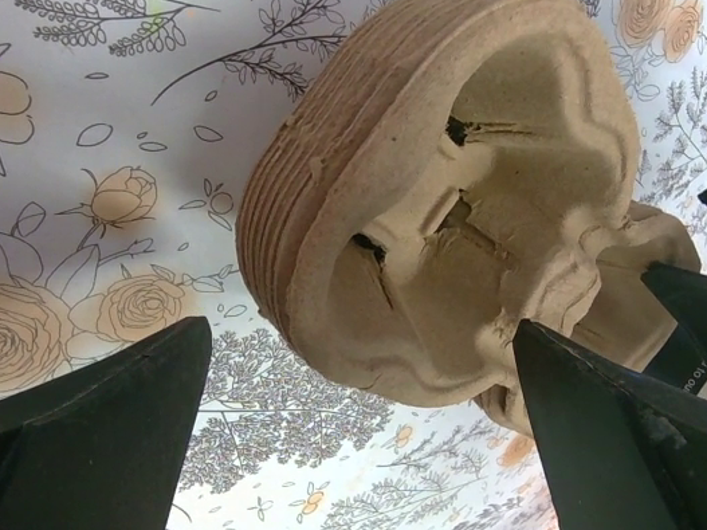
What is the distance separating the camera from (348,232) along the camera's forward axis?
108 mm

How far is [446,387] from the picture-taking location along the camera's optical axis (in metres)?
0.160

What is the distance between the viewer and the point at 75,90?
0.135 meters

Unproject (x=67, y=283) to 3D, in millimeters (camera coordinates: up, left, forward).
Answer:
(-6, 85, 158)

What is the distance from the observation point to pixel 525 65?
0.121 metres

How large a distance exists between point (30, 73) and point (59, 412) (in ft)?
0.296

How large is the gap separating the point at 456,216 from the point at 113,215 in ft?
0.359

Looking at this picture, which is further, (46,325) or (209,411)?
(209,411)

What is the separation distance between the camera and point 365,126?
104mm

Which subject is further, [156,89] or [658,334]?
[658,334]

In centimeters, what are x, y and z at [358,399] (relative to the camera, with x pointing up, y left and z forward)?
(-6.7, -0.3, 26.2)

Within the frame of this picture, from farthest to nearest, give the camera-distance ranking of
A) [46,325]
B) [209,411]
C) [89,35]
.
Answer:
[209,411] → [46,325] → [89,35]

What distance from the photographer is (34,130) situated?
134 millimetres

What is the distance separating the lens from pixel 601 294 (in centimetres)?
24.5

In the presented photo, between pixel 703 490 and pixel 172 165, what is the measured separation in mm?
147

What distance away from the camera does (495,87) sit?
136 mm

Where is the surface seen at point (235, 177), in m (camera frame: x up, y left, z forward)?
(0.028, 0.038, 0.170)

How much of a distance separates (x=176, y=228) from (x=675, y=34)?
0.845 ft

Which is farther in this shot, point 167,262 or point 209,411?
point 209,411

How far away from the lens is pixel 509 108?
14.0 centimetres

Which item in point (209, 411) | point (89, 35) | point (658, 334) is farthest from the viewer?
point (658, 334)

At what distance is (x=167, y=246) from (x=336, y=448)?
154 mm

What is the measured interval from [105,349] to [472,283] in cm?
12.4
